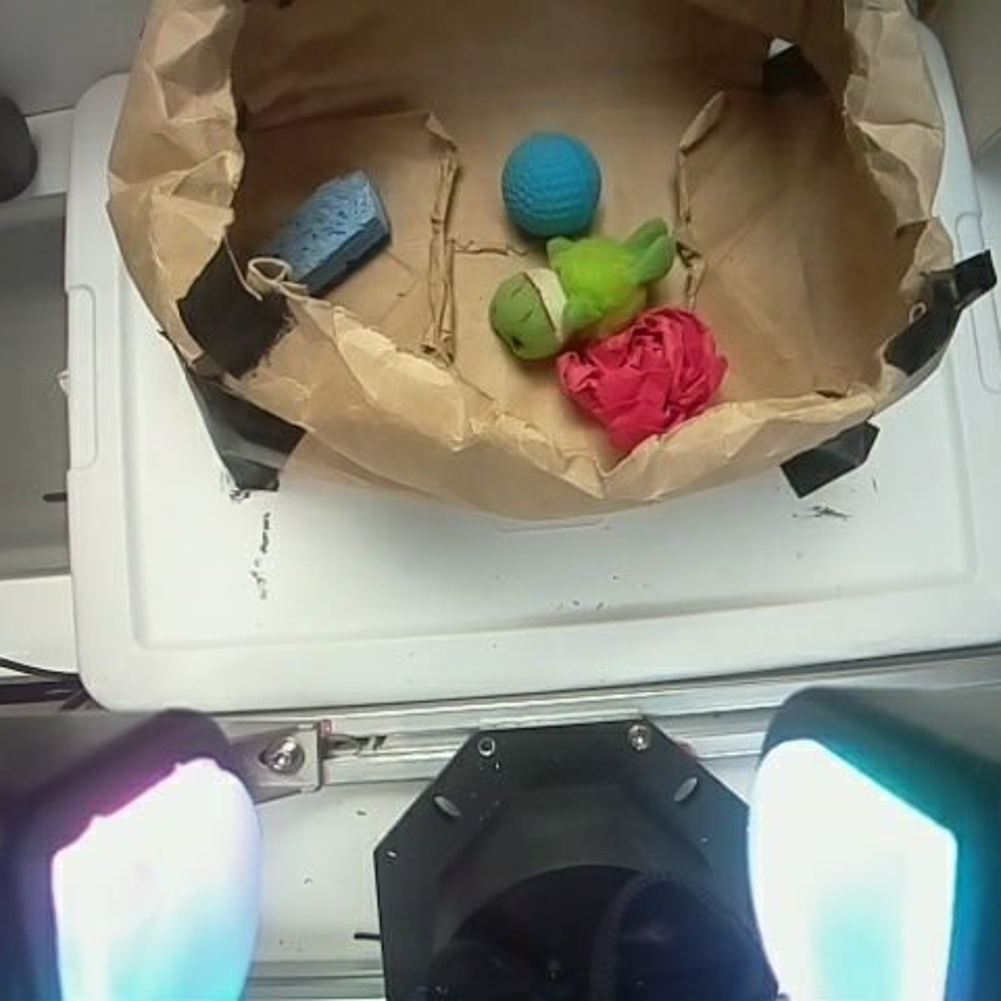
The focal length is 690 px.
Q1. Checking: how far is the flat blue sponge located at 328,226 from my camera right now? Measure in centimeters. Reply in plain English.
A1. The estimated depth of the flat blue sponge located at 328,226 from the camera is 27.9 cm.

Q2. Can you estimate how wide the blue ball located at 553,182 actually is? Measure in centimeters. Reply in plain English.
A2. The breadth of the blue ball located at 553,182 is about 3.9 cm.

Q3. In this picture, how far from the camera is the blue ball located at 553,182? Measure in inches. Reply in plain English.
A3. In this image, the depth of the blue ball located at 553,182 is roughly 10.4 in.

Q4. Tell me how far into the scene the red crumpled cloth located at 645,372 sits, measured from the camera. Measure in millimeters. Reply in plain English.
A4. The red crumpled cloth located at 645,372 sits 257 mm from the camera.

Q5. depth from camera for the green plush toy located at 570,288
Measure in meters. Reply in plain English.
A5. The green plush toy located at 570,288 appears at a camera distance of 0.264 m.

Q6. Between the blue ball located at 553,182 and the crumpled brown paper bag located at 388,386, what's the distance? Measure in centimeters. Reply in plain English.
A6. The crumpled brown paper bag located at 388,386 lies at a distance from the blue ball located at 553,182 of about 14.5 cm.

